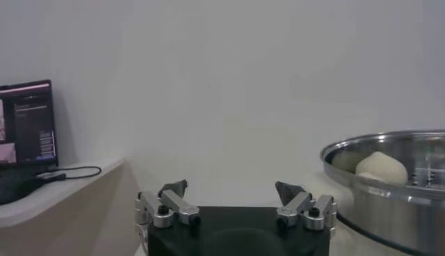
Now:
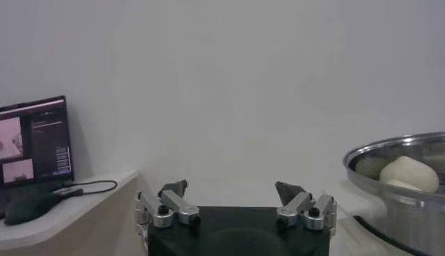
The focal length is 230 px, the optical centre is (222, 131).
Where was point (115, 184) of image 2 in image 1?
[99, 170]
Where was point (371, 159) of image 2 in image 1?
[347, 154]
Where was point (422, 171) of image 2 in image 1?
[393, 165]
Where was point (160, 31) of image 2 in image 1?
[150, 19]
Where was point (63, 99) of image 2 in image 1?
[49, 84]
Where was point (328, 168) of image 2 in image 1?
[310, 163]
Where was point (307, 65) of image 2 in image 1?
[295, 61]
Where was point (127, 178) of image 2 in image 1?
[112, 165]
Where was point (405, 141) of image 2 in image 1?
[378, 138]
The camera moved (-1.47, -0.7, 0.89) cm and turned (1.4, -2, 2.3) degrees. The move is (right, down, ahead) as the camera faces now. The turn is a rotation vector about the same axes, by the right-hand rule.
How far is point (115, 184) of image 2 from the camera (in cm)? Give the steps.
Match in image 1: (99, 170)
Lens distortion: small
Corrected for the turn = (99, 170) rotated by (-1.4, 2, -2.3) degrees = (110, 180)
Parallax in x = 110 - 115 = -5 px, too small to triangulate
Depth by eye ≈ 51.5 cm
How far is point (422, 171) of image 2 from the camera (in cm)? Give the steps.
Match in image 1: (393, 165)
Lens distortion: small
Corrected for the turn = (393, 165) rotated by (-1.4, 2, -2.3) degrees = (408, 164)
Parallax in x = 408 - 422 = -14 px
Pixels from centre = 408 - 222 = 186 px
Depth = (focal length * move right - pixels from centre * move ahead) / parallax = (230 * (-1.47) - 186 * 0.89) / (-14) = (-338.1 - 165.54) / (-14) = -503.64 / (-14) = 36.0 cm
